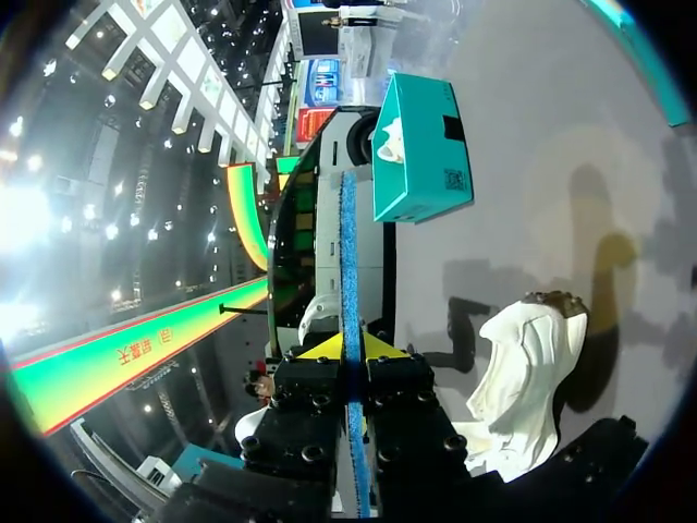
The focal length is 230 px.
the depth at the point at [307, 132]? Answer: 619.2 centimetres.
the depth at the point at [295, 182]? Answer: 270.6 centimetres.
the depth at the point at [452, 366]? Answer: 46.0 centimetres.
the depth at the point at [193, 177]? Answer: 473.2 centimetres.
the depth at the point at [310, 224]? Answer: 275.0 centimetres.
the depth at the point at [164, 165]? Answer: 373.7 centimetres.
